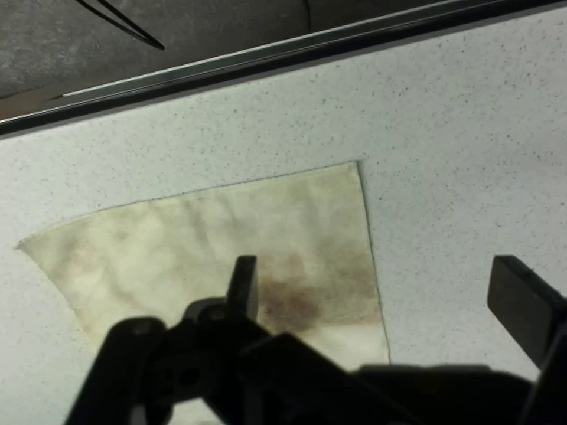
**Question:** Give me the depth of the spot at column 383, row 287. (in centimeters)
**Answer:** 39.0

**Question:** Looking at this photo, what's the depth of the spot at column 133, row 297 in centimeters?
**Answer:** 41.4

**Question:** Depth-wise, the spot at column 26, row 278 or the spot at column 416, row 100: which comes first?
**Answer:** spot at column 416, row 100

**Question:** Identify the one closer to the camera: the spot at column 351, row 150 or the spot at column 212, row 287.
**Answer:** spot at column 351, row 150

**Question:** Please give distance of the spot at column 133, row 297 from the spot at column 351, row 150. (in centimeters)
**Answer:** 24.7

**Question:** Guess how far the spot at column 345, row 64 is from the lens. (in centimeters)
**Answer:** 30.5

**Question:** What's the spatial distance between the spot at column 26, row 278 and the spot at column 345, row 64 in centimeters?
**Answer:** 34.8

